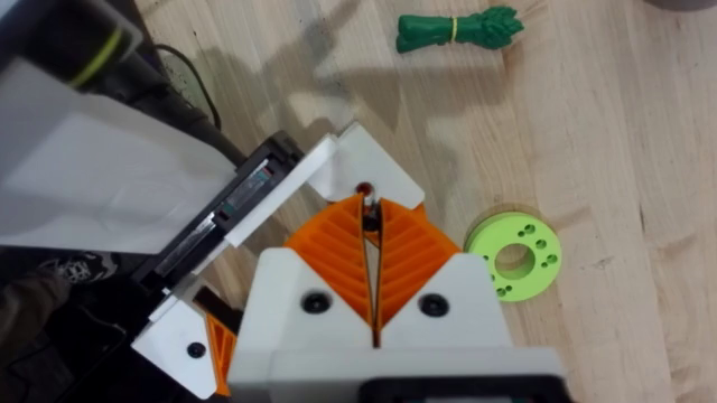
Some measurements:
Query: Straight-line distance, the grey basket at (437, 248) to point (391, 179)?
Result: This photo doesn't show any grey basket.
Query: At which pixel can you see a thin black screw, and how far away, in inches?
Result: (369, 209), 7.3 inches
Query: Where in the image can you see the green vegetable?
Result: (459, 28)
